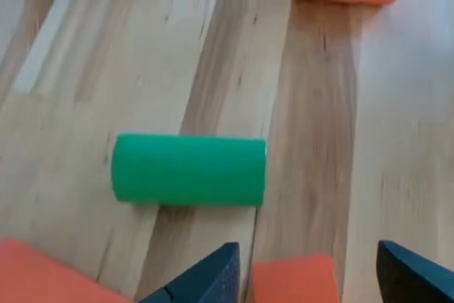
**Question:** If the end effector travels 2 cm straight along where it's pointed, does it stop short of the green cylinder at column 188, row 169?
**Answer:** yep

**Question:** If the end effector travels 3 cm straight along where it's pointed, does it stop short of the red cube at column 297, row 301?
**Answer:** nope

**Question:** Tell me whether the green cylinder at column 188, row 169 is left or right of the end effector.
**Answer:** left

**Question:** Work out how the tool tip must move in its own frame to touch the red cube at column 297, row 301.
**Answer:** left by 0.3 cm, then down by 2.6 cm, then forward by 1.1 cm

